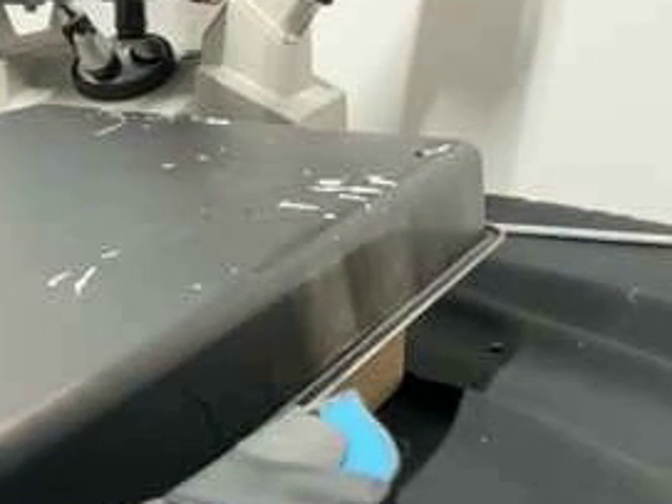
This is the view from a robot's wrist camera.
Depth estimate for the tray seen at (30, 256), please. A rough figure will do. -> Approximately 0.34 m
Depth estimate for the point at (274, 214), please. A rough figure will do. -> Approximately 0.39 m
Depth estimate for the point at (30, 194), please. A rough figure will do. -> Approximately 0.42 m
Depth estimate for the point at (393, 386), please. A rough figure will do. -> Approximately 0.51 m
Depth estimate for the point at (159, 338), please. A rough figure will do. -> Approximately 0.28 m
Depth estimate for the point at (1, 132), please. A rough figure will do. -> Approximately 0.53 m
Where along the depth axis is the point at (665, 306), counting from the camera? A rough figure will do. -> Approximately 0.61 m
